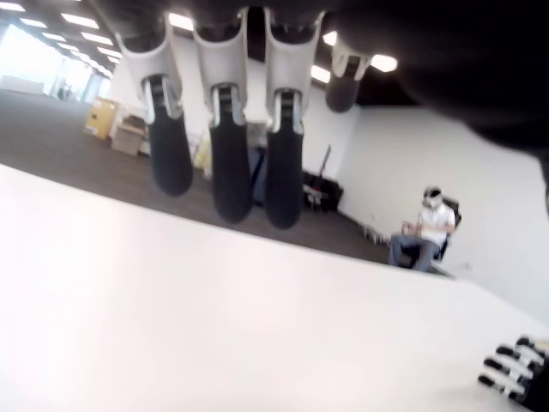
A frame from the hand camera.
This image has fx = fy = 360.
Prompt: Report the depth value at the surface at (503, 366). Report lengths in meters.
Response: approx. 0.271 meters

